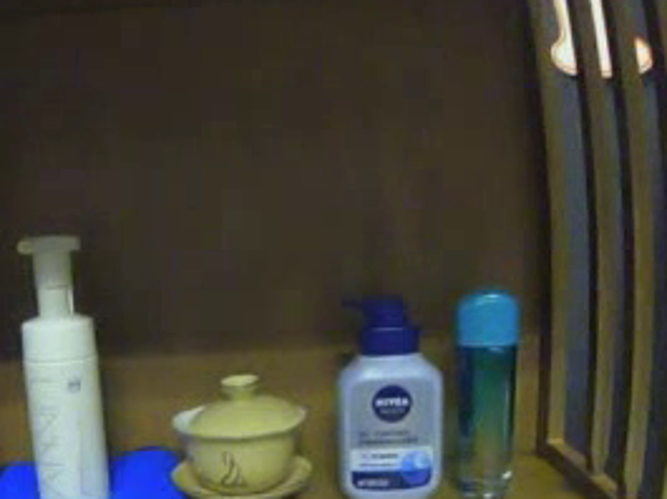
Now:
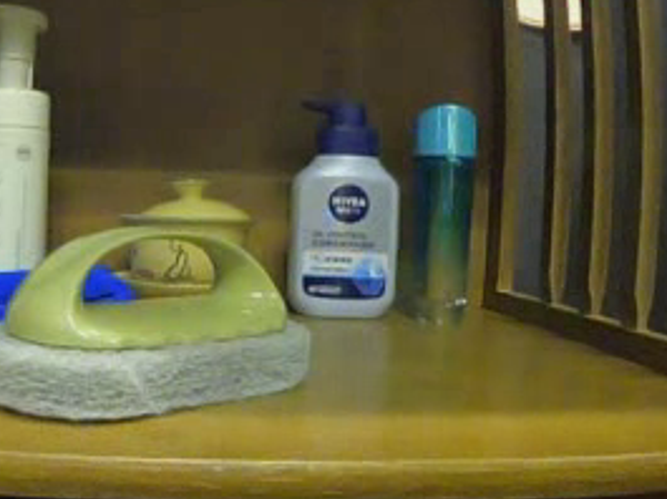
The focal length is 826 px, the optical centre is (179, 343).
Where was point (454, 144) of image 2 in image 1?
[494, 334]
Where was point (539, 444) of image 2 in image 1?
out of view
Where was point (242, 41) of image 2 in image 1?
[282, 210]
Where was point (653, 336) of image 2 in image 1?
out of view
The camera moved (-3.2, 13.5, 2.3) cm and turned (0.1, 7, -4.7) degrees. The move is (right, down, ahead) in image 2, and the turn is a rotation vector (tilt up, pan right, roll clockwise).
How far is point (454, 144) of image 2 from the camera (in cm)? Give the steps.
In image 1: (494, 334)
Lens distortion: too large to triangulate
Depth ~ 44.3 cm
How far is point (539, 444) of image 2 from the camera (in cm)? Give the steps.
In image 1: out of view, so can't triangulate
Depth ~ 22.3 cm
